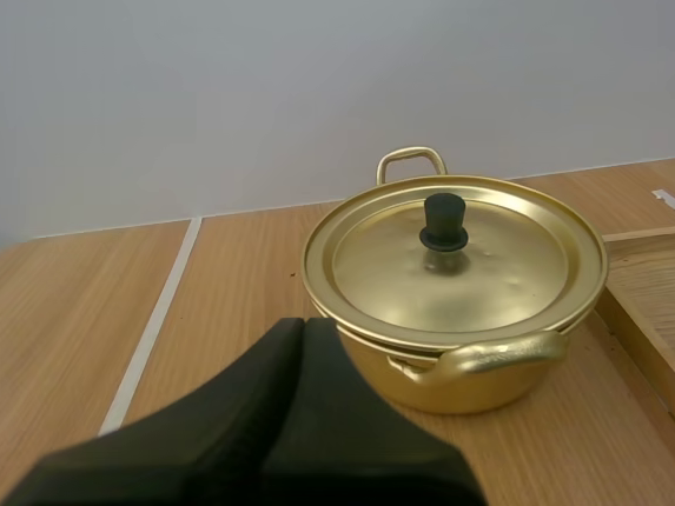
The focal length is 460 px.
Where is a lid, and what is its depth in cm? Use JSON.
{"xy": [443, 261], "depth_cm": 25.0}
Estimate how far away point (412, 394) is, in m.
0.238
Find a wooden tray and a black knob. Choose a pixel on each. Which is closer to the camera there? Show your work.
Wooden tray: pixel (662, 300), depth ≈ 29.8 cm
Black knob: pixel (445, 235), depth ≈ 25.6 cm
Depths: 25.6 < 29.8
Answer: black knob
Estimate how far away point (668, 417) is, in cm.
24.0
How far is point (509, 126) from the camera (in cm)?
45.1
